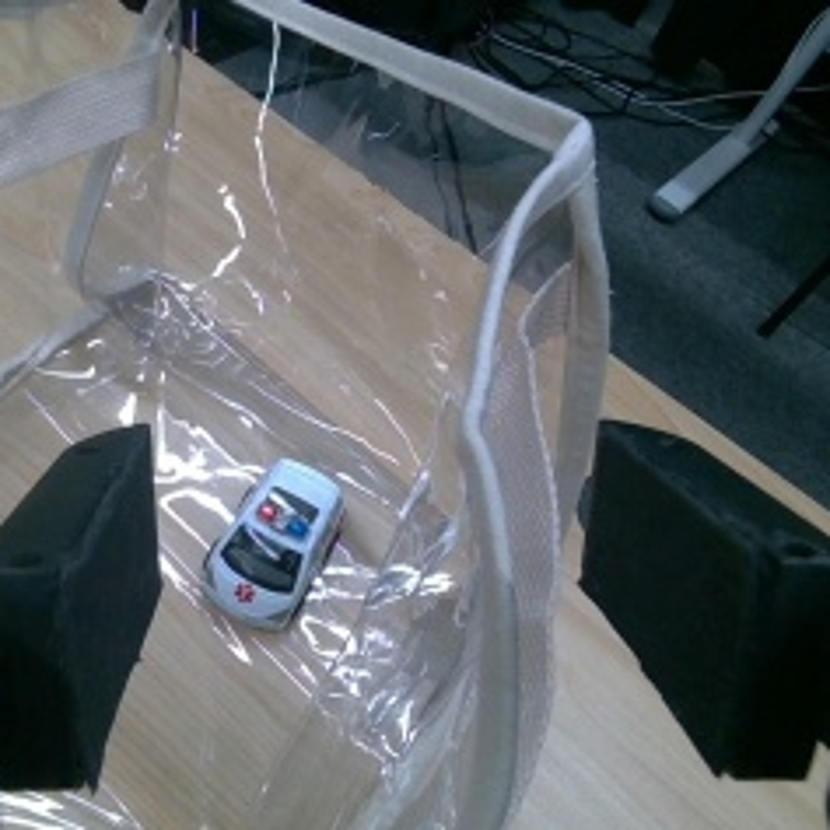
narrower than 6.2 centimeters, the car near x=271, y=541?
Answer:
yes
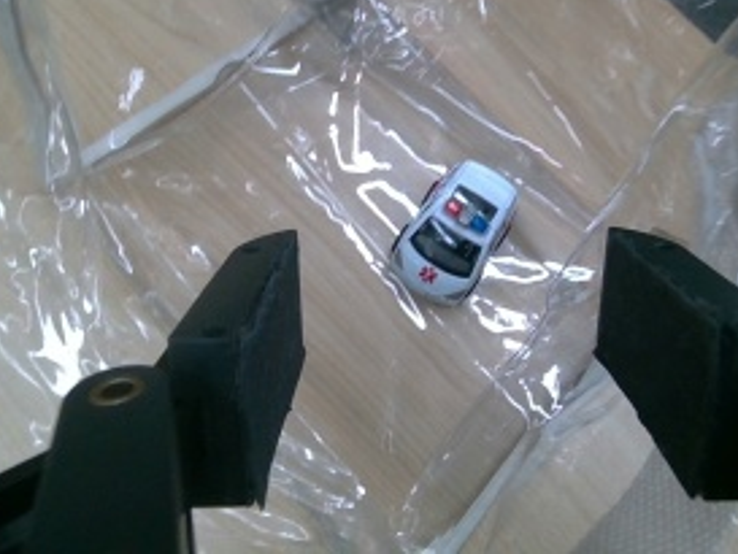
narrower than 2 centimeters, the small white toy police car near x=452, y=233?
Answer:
no
